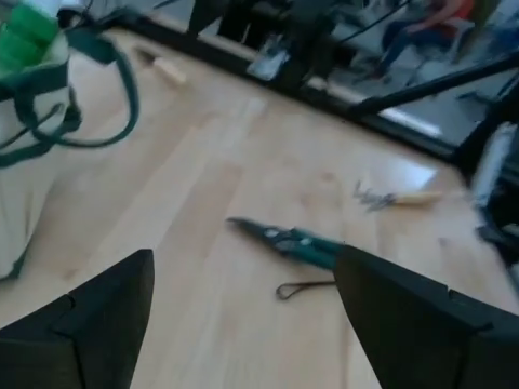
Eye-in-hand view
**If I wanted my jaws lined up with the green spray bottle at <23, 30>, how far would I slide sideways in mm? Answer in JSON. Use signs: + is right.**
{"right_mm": -143}

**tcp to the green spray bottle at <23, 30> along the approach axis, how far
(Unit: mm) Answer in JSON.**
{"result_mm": 175}

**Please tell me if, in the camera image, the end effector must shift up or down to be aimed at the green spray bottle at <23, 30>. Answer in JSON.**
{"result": "up"}

